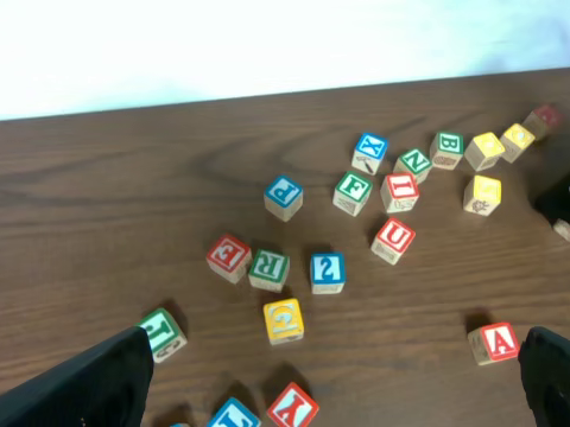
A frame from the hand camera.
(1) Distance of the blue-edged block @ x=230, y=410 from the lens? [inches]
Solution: 11.5 inches
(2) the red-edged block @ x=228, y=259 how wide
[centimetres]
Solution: 3.6 centimetres
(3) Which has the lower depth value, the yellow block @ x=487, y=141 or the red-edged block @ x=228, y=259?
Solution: the red-edged block
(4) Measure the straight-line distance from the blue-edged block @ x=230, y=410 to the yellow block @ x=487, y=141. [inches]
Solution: 15.0 inches
